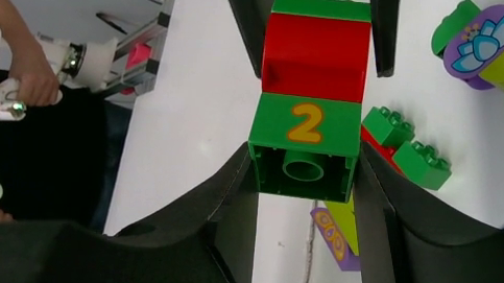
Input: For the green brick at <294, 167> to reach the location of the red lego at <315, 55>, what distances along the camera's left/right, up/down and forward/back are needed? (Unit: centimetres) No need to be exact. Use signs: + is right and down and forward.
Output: (+1, -3, -1)
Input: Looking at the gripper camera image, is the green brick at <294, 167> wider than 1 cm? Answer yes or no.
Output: Yes
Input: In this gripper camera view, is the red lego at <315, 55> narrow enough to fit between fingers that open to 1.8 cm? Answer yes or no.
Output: No
